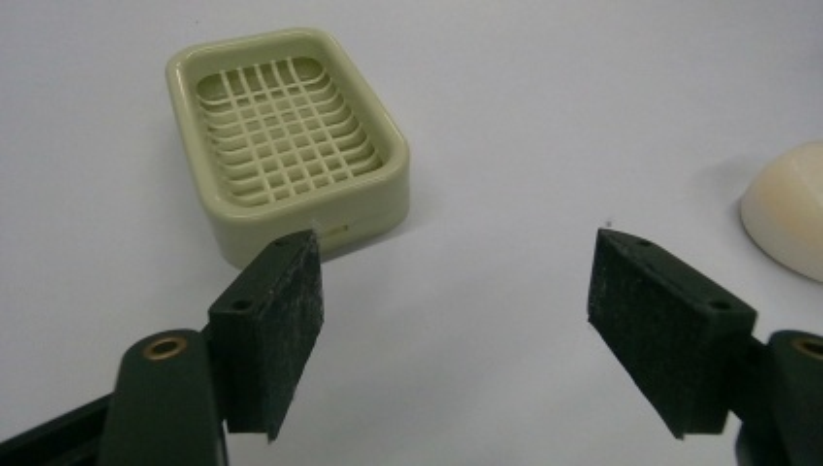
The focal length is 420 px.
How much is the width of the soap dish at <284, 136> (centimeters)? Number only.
8
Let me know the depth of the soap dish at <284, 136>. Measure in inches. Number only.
8
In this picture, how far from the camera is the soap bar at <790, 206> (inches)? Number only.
7
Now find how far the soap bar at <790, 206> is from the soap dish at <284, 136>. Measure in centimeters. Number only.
23
